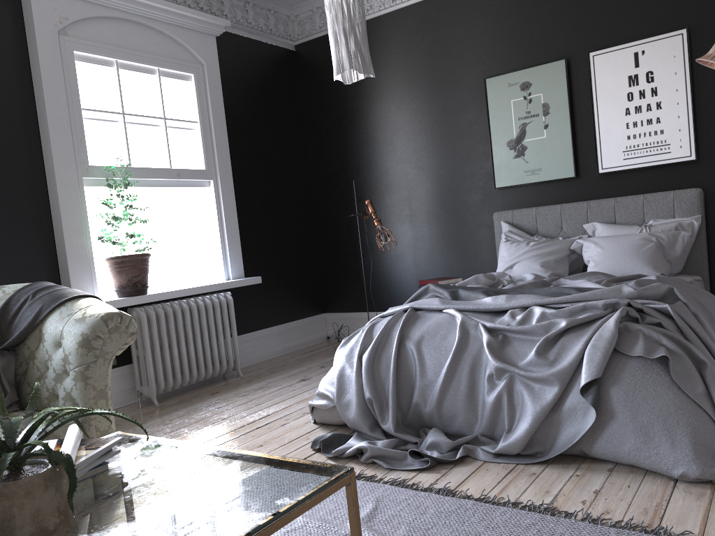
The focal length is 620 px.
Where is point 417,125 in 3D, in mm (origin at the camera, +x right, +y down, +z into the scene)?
(628, -1626, 6517)

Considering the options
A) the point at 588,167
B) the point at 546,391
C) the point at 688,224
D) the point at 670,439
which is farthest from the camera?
the point at 588,167

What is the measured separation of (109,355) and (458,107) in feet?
14.2

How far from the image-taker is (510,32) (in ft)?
19.2

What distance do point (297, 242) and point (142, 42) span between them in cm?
267

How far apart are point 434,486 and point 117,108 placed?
162 inches

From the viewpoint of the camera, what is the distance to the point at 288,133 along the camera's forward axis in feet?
23.4

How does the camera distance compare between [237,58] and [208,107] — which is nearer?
[208,107]

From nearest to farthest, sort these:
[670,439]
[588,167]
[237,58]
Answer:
[670,439]
[588,167]
[237,58]

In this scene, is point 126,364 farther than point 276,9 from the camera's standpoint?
No

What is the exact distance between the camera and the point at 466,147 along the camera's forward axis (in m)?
6.23

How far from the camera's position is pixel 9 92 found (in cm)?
458

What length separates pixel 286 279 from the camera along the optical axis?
22.9 ft

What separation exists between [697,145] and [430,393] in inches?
133

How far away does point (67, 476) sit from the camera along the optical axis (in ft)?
4.63

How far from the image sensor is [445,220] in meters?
6.46

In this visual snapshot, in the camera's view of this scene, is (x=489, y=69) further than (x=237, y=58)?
No

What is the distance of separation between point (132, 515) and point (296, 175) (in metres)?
5.96

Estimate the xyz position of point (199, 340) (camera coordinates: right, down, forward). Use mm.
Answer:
(-1390, 526, 5442)

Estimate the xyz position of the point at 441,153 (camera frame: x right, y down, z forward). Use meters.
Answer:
(0.87, -1.31, 6.39)

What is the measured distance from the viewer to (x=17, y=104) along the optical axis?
15.2 ft

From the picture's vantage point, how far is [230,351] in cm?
574

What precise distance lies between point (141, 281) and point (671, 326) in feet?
12.8
